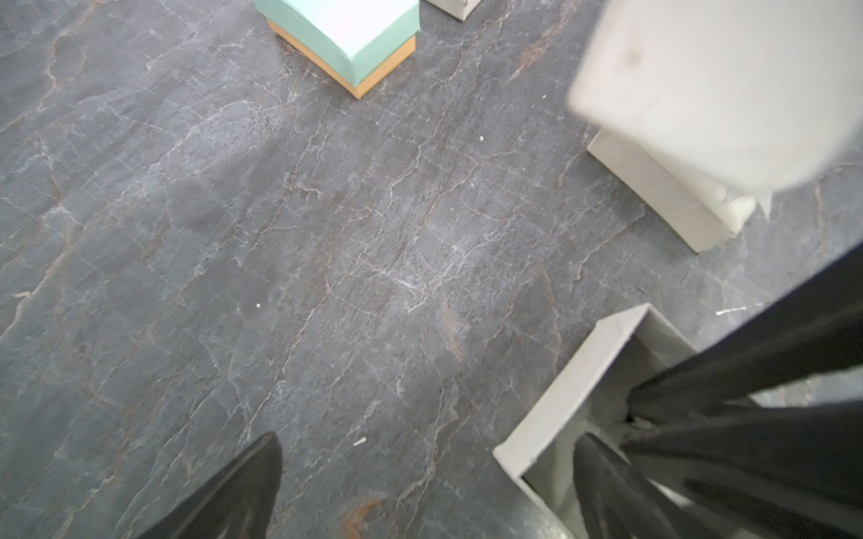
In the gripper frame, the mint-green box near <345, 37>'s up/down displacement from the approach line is 11.7 centimetres up.
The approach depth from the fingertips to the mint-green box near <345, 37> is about 11.7 centimetres.
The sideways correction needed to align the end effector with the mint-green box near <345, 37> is 4.0 centimetres left.
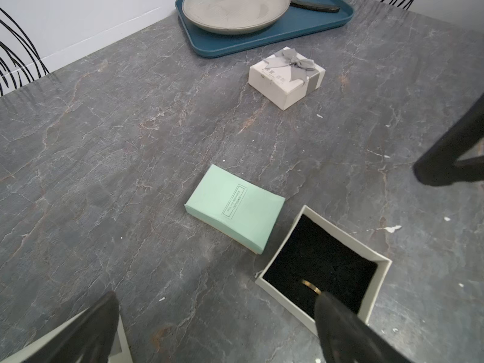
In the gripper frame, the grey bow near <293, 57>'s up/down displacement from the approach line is 10.6 centimetres up.
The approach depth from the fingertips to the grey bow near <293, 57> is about 27.3 centimetres.
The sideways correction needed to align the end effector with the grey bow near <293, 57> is 10.8 centimetres right.
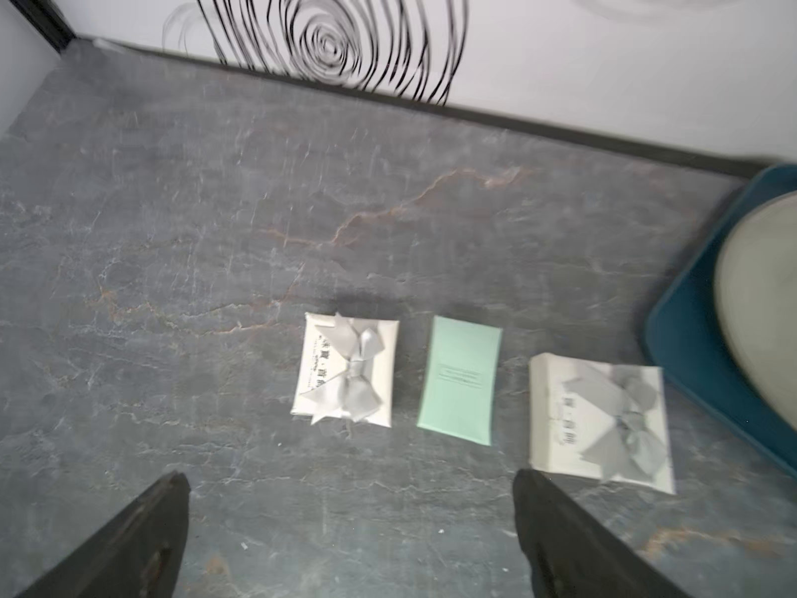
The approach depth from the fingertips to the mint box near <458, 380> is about 13.3 centimetres.
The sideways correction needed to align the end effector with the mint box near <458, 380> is 7.6 centimetres right.
